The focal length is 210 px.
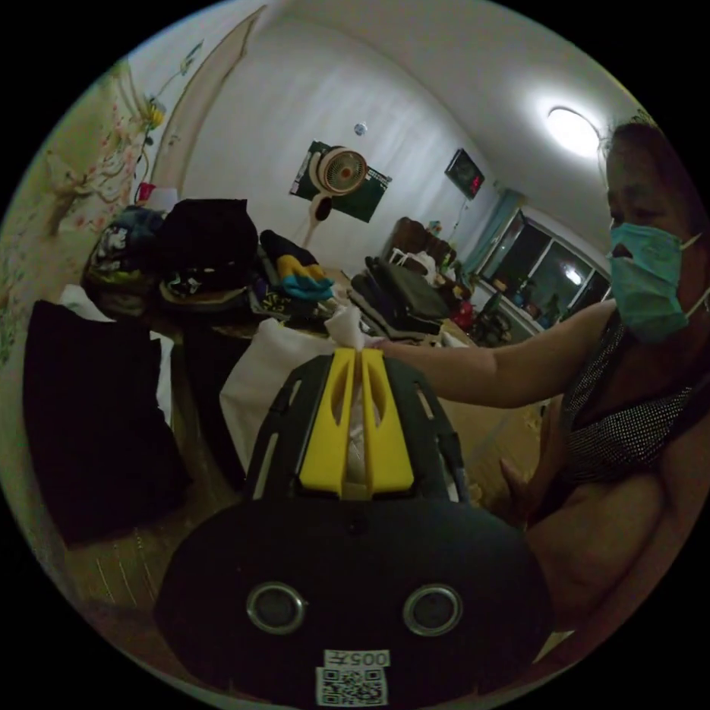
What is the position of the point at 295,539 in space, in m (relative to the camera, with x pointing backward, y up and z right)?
(-0.041, -0.047, -0.016)

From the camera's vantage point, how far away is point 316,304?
1172 millimetres

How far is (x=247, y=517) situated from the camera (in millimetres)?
45

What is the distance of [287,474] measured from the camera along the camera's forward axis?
6.1 centimetres

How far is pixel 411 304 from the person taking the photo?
4.375ft

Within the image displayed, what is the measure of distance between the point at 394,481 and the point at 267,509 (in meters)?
0.040

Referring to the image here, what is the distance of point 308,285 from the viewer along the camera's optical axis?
1070 millimetres

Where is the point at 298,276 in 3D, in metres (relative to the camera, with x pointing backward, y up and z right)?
(-1.045, 0.409, -0.294)

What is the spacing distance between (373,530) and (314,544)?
0.016 m

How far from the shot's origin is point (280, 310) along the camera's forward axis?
1089 mm

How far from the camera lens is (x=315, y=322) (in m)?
1.205

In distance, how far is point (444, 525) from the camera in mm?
43

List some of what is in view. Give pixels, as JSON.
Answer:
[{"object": "white wall", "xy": [257, 128]}, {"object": "bunched white shirt", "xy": [257, 380]}, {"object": "dark window", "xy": [545, 269]}, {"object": "pedestal fan", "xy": [339, 174]}, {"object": "dark board", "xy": [367, 194]}, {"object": "round ceiling light", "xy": [573, 130]}]

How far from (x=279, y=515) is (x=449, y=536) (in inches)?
1.83
